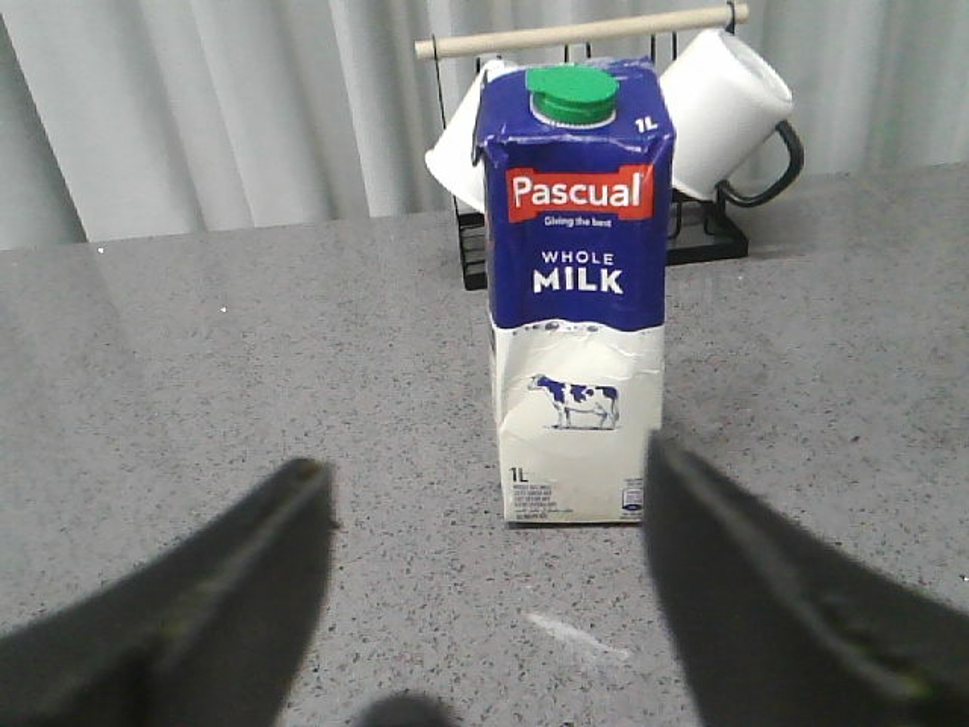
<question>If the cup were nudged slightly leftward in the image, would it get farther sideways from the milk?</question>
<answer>no</answer>
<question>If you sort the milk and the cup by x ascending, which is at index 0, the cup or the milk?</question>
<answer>the milk</answer>
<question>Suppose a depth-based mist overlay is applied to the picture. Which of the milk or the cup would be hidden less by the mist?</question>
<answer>the milk</answer>
